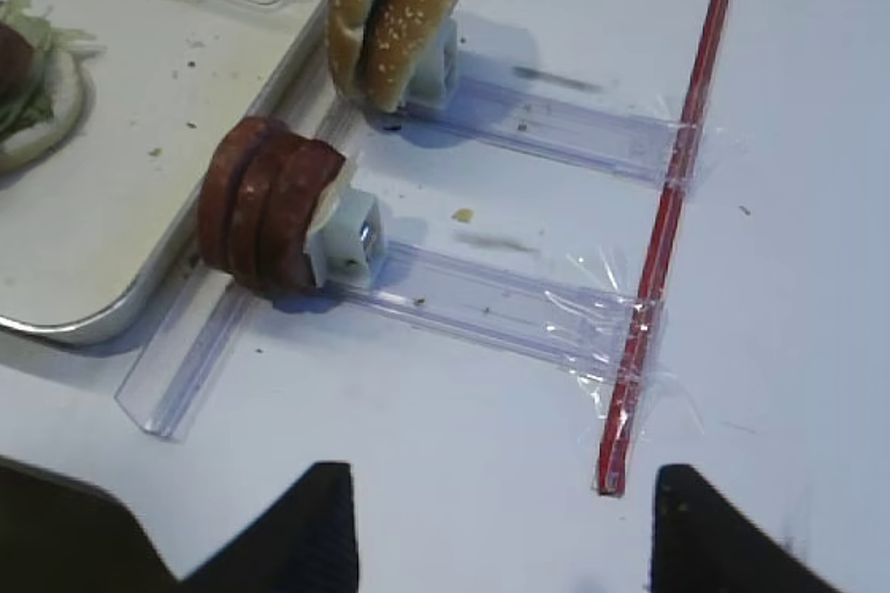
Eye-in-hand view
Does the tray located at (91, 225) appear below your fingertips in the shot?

no

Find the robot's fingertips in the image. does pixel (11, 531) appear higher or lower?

lower

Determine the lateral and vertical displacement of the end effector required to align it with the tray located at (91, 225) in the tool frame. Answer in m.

0.178 m left, 0.023 m down

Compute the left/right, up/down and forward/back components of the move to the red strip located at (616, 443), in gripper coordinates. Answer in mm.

44 mm right, 91 mm down, 156 mm forward

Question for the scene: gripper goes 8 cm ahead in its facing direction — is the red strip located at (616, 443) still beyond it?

yes

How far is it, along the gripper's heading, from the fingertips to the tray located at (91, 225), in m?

0.224 m

